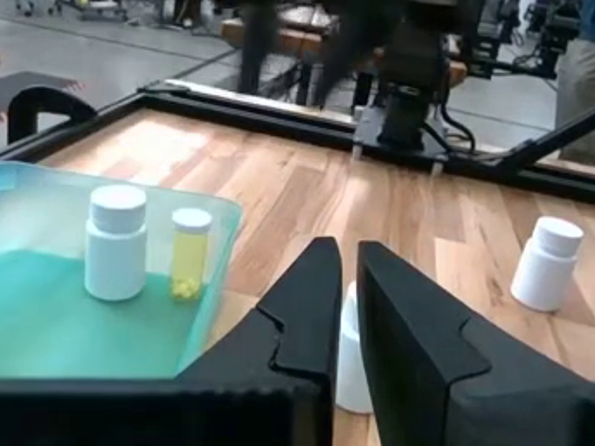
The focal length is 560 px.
Question: How far is the small yellowish bottle at (191, 218) from me, looking through this camera? Tell me briefly.
Answer: It's roughly 382 mm from the lens.

Question: What gripper opening do I need for the white-capped bottle at (118, 201)? Tell me briefly.
Answer: It's about 38 mm across.

Question: Estimate, in the real 3D scene, the distance from the white-capped bottle at (118, 201) to the small yellowish bottle at (191, 218). Tell me briefly.
Answer: ~49 mm

